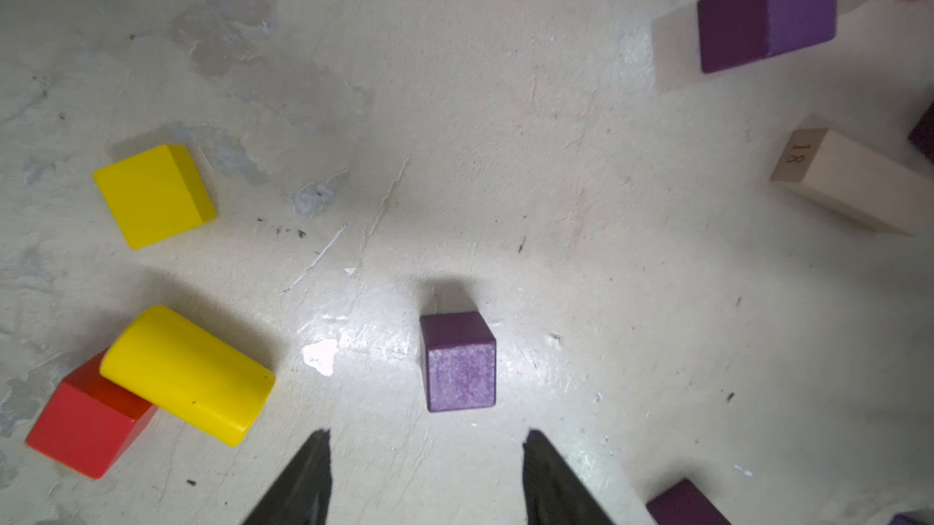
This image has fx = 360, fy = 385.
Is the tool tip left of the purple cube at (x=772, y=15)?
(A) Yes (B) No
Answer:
(A) Yes
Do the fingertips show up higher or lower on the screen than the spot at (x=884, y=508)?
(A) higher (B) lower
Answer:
(A) higher
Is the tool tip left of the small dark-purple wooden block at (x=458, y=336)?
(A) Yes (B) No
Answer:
(A) Yes
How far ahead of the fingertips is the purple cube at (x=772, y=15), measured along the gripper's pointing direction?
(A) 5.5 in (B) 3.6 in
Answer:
(B) 3.6 in
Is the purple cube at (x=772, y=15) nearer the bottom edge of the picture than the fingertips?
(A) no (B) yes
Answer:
(A) no
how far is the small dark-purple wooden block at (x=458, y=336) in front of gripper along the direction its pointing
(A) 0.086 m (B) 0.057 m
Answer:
(B) 0.057 m
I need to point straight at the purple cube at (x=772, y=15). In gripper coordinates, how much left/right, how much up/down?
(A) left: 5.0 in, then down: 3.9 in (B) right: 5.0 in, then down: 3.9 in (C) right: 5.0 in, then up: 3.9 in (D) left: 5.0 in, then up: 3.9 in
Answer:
(C) right: 5.0 in, then up: 3.9 in
